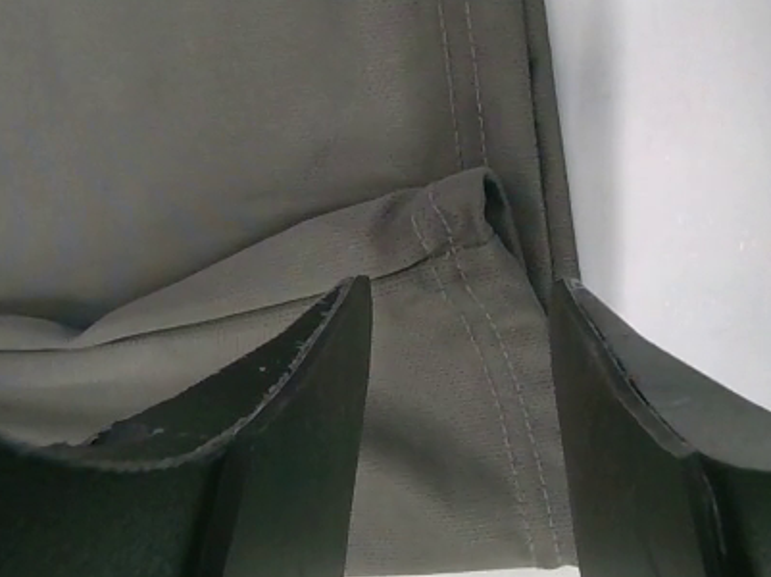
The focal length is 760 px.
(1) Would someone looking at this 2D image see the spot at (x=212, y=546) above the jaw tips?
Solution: no
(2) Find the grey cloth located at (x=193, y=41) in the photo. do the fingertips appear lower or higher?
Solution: lower
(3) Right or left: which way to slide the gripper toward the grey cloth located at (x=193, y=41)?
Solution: left
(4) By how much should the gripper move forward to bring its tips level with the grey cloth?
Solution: 2.6 inches
